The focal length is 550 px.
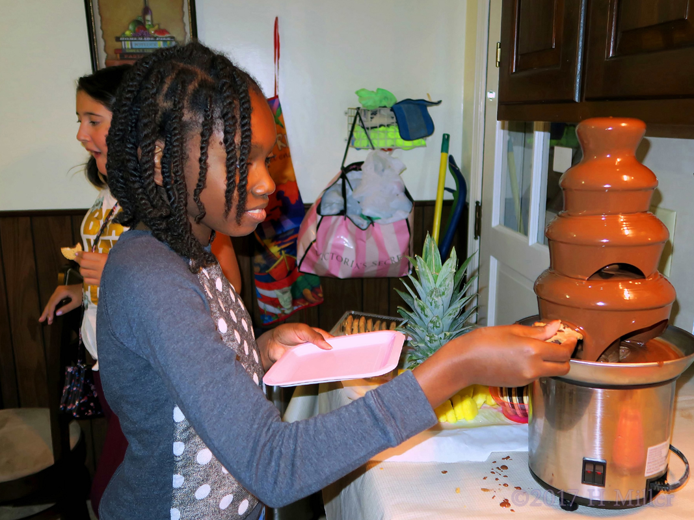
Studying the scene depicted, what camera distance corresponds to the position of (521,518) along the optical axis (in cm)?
79

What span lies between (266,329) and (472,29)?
1569 millimetres

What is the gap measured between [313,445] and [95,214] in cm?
131

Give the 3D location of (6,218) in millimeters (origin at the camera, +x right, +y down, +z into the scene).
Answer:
(-1407, -174, 2308)

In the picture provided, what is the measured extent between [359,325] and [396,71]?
135 cm

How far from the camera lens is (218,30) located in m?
2.28

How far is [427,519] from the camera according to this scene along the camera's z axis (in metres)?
0.80

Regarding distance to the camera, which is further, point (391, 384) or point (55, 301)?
point (55, 301)

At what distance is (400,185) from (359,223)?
24 centimetres

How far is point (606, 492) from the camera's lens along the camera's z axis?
2.58 feet

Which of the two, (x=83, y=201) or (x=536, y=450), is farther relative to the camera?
(x=83, y=201)

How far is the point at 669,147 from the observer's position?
1319 millimetres

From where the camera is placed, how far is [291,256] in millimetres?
2403

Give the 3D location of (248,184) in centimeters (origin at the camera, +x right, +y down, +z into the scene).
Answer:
(-14, -11, 80)

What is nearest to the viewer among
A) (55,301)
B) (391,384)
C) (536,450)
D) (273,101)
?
(391,384)

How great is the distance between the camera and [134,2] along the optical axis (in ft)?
7.19

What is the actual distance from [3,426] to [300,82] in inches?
67.8

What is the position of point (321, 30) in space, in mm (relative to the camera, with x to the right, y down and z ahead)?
(-107, -974, 2325)

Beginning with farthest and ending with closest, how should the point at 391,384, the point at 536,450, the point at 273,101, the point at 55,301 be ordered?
the point at 273,101 > the point at 55,301 > the point at 536,450 > the point at 391,384

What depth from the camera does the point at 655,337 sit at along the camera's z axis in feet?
3.02

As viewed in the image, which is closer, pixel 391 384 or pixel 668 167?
pixel 391 384

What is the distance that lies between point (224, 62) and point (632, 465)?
0.83m

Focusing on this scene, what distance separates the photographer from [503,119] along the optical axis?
1.42 metres
